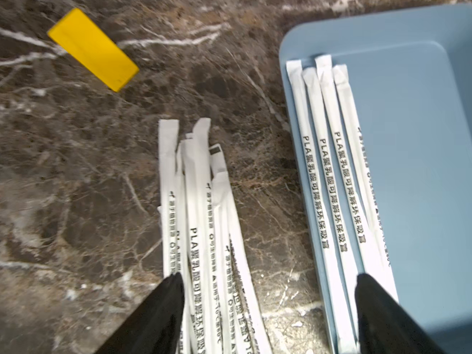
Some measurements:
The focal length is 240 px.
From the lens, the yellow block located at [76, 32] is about 0.187 m away.
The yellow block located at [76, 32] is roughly 0.029 m across.
